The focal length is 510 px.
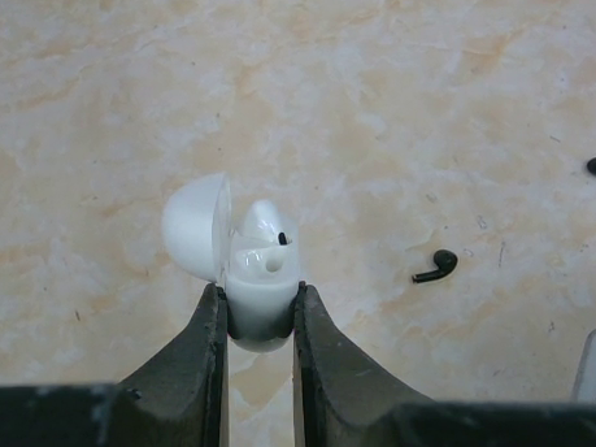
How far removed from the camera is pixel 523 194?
37.0cm

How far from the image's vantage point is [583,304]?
0.337m

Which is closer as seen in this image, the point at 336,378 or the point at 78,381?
the point at 336,378

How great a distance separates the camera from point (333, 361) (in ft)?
0.305

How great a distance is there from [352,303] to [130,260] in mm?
161

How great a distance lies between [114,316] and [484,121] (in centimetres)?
30.9

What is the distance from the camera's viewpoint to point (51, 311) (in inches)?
13.63

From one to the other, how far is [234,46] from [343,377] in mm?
400

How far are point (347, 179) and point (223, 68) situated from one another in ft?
0.487

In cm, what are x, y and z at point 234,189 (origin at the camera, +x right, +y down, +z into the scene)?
(-4.8, -2.6, 38.1)

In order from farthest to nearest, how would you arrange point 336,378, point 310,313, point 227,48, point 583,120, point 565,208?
1. point 227,48
2. point 583,120
3. point 565,208
4. point 310,313
5. point 336,378

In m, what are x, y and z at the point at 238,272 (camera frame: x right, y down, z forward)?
(-0.015, 0.012, 0.129)

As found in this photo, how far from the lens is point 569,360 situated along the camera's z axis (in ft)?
1.059

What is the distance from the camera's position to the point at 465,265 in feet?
1.149

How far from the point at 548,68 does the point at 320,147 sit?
19.4 cm

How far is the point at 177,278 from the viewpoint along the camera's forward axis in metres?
0.353

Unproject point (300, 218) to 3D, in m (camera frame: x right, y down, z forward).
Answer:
(0.001, -0.003, 0.369)

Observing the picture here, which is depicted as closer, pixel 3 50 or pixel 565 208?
pixel 565 208

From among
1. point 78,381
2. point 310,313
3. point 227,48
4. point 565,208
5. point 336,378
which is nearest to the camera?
point 336,378

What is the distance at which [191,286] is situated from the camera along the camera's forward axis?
351 millimetres

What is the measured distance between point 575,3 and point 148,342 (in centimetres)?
43.8

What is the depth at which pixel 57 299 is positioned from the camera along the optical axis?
350 millimetres

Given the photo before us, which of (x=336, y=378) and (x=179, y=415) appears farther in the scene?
(x=336, y=378)
